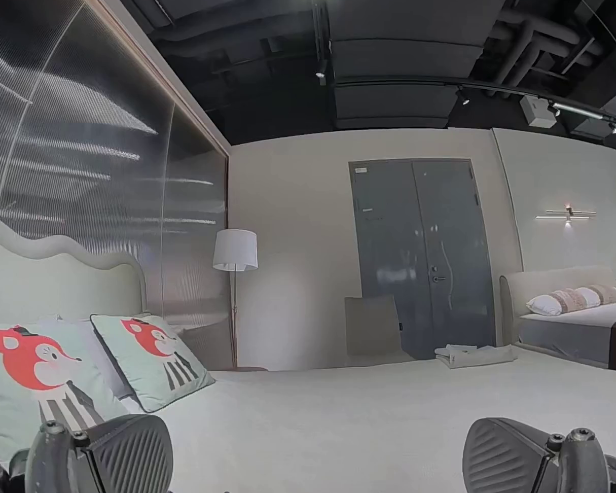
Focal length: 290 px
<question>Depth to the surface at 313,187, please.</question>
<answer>3115 millimeters.</answer>
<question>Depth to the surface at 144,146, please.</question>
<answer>1739 millimeters.</answer>
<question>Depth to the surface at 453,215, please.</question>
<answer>2897 millimeters.</answer>
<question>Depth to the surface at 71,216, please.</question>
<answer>1068 millimeters.</answer>
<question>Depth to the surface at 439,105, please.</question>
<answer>2720 millimeters.</answer>
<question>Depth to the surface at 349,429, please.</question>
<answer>578 millimeters.</answer>
